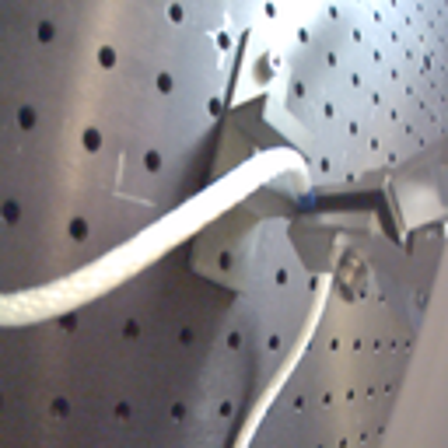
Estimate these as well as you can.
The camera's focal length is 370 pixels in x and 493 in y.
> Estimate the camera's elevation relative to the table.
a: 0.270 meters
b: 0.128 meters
b
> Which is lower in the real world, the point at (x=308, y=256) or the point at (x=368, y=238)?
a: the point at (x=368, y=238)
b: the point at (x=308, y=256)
b
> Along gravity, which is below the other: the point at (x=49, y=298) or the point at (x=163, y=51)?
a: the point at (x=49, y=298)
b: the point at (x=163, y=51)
b
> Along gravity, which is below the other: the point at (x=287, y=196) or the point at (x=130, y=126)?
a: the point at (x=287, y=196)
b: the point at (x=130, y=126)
b
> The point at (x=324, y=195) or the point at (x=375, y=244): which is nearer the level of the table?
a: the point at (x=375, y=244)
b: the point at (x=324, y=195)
b
